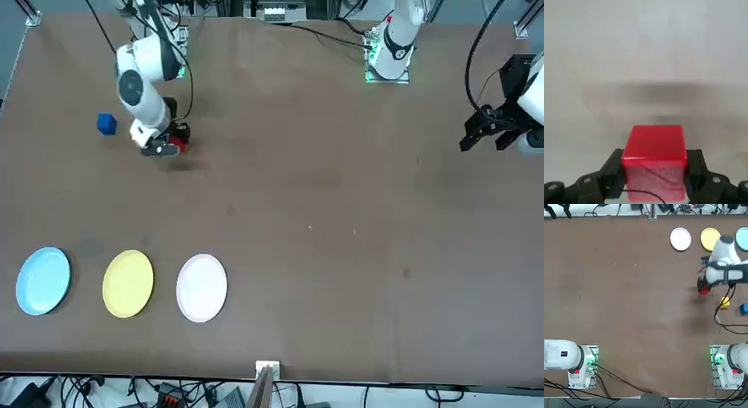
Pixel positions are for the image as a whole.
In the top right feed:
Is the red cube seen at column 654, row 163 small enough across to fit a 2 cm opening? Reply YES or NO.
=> NO.
